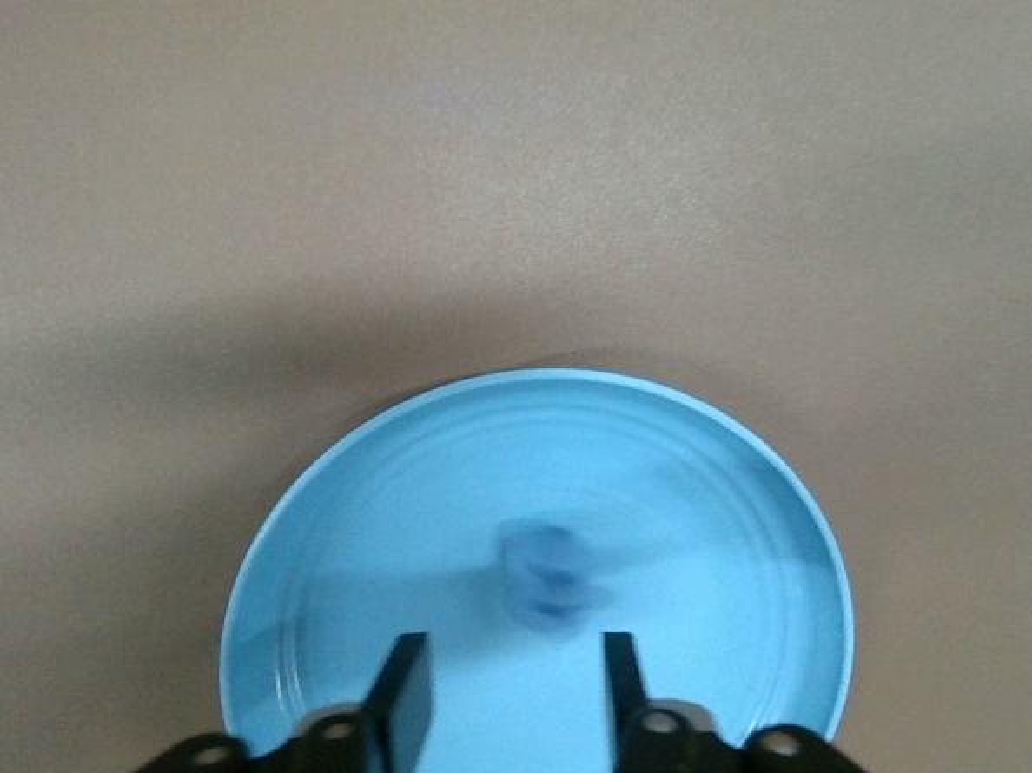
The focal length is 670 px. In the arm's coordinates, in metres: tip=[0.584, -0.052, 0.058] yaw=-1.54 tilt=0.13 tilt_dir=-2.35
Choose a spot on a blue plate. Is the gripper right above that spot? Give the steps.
Blue plate: at (730, 506)
Where the gripper would land: (509, 568)
Gap right in the image ≈ 0.072 m
Gap up in the image ≈ 0.019 m
Image right, in the arm's axes = (cos(yaw), sin(yaw)) = (cos(-1.54), sin(-1.54)) = (0.031, -1.000)
Image up, in the arm's axes = (-sin(yaw), cos(yaw)) = (1.000, 0.031)
Move = gap right × image right + gap up × image up = 0.072 × (0.031, -1.000) + 0.019 × (1.000, 0.031) = (0.021, -0.071) m
Goal = tip + move = (0.584, -0.052) + (0.021, -0.071) = (0.605, -0.123) m
Length of the move = √(0.021² + (-0.071)²) = 0.074 m
Lined up (within 0.02 m)? 0.074 ≥ 0.02, so no
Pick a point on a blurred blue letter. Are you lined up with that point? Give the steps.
Blurred blue letter: at (548, 572)
Where the gripper would land: (509, 568)
Gap right in the image ≈ 0.012 m
Gap up in the image ≈ -0.002 m
Image right, in the arm's axes = (cos(yaw), sin(yaw)) = (cos(-1.54), sin(-1.54)) = (0.031, -1.000)
Image up, in the arm's axes = (-sin(yaw), cos(yaw)) = (1.000, 0.031)
Move = gap right × image right + gap up × image up = 0.012 × (0.031, -1.000) + (-0.002) × (1.000, 0.031) = (-0.002, -0.012) m
Goal = tip + move = (0.584, -0.052) + (-0.002, -0.012) = (0.582, -0.064) m
Length of the move = √((-0.002)² + (-0.012)²) = 0.012 m
Lined up (within 0.02 m)? 0.012 < 0.02, so yes
